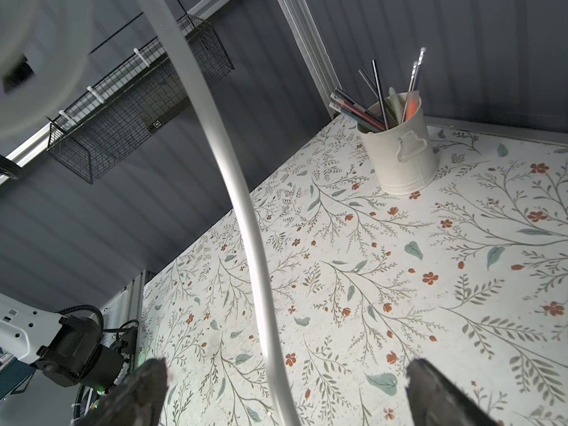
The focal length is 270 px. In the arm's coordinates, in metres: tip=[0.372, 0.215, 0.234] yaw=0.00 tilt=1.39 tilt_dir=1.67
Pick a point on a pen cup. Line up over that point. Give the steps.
Pen cup: at (399, 151)
Spot straight below the gripper: below the image
Offset right in the image ≈ 0.101 m
Offset up in the image ≈ 0.312 m
Image right, in the arm's axes = (cos(yaw), sin(yaw)) = (cos(0.00), sin(0.00)) = (1.000, 0.000)
Image up, in the arm's axes = (-sin(yaw), cos(yaw)) = (0.000, 1.000)
Move = offset right * image right + offset up * image up = 0.101 * (1.000, 0.000) + 0.312 * (0.000, 1.000) = (0.101, 0.312) m
New position = tip + move = (0.372, 0.215) + (0.101, 0.312) = (0.473, 0.527) m
Length of the move = sqrt(0.101^2 + 0.312^2) = 0.328 m
Lined up to begin with (within 0.02 m)? 0.328 >= 0.02, so no
